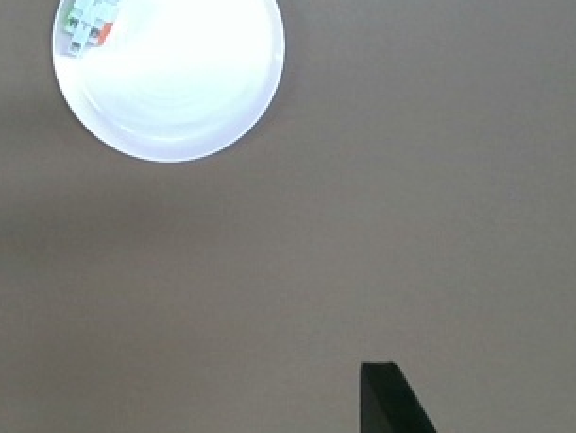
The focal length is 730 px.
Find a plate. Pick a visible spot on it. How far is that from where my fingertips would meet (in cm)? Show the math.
Where the fingertips would meet: pixel (145, 379), depth: about 16.4 cm
Plate: pixel (182, 80), depth: about 59.6 cm
Forward = object depth - fingertip depth = 59.6 - 16.4 = 43.2 cm
Right of the fingertips: about 0.2 cm
Down from the fingertips: about -8.6 cm
Straight-line distance = sqrt(forward^2 + right^2 + down^2) = sqrt(43.2^2 + 0.2^2 + (-8.6)^2) = 44.0 cm
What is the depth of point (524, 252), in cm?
61.1
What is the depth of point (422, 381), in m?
0.63
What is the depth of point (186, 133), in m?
0.60
